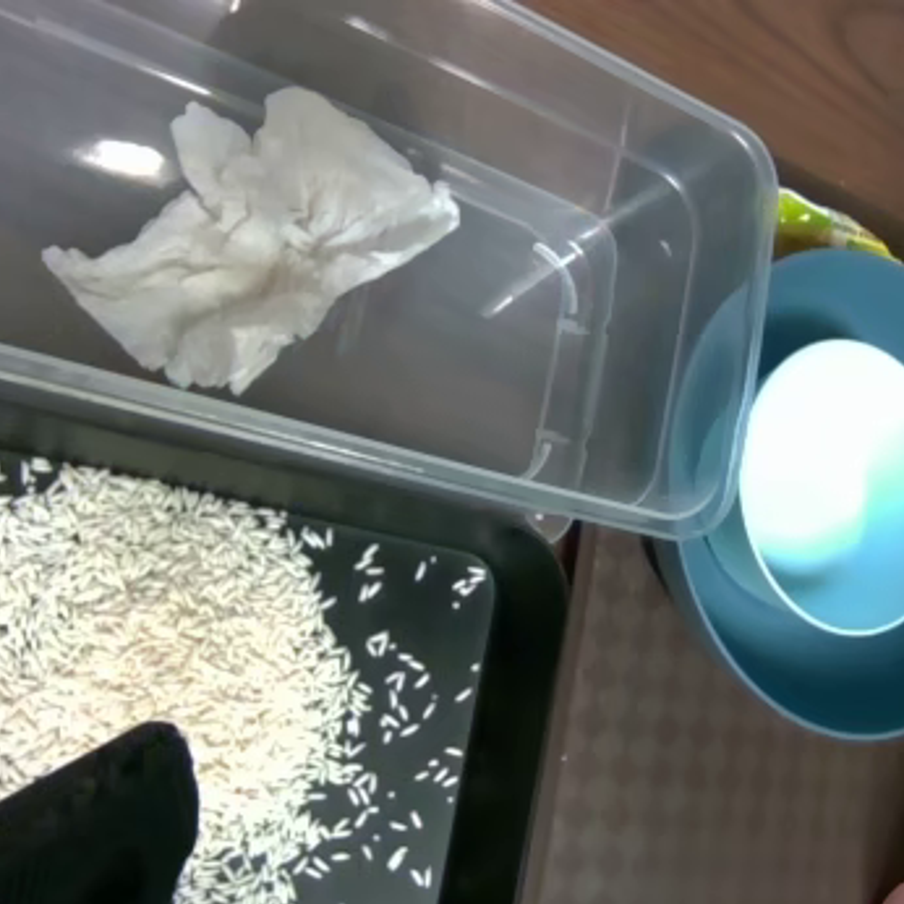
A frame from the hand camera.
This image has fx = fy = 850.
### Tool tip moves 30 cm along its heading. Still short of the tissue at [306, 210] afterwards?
no

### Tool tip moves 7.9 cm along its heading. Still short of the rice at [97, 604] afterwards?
yes

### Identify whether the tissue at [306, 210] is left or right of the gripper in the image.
Easy: left.

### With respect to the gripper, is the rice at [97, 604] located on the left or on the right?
Left, that's it.

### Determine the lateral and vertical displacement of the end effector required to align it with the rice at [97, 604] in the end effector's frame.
Go 14.1 cm left and 7.8 cm down.

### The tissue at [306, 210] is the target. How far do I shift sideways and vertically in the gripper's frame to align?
Shift 8.1 cm left and 2.8 cm up.

